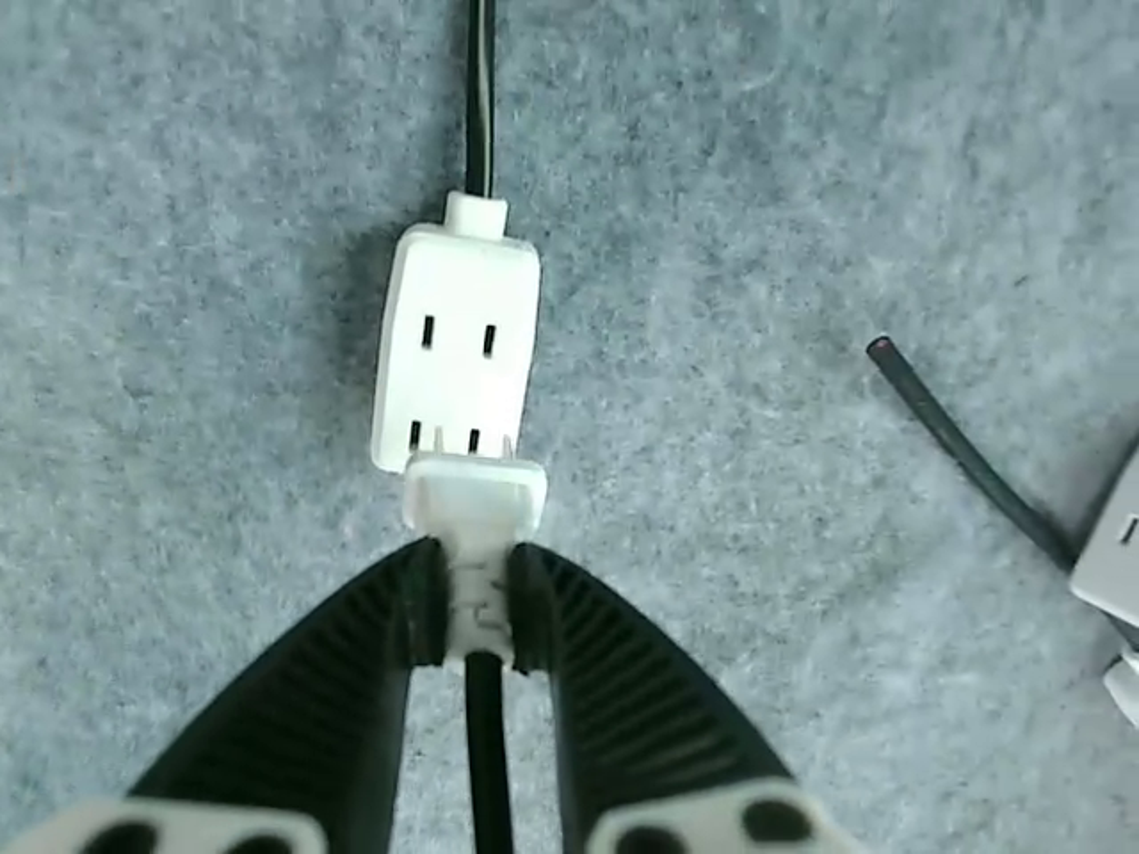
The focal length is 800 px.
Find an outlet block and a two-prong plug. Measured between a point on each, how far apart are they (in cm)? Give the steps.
Outlet block: at (458, 338), depth ≈ 17.1 cm
Two-prong plug: at (472, 500), depth ≈ 13.4 cm
Difference in the image plane ≈ 3.2 cm
Depth difference = 17.1 − 13.4 = 3.7 cm
Straight-line distance = √(difference in the image plane² + depth difference²) = √(3.2² + 3.7²) = 4.9 cm
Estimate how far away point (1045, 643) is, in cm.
25.4
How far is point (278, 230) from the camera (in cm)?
17.9
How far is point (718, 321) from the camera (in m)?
0.201
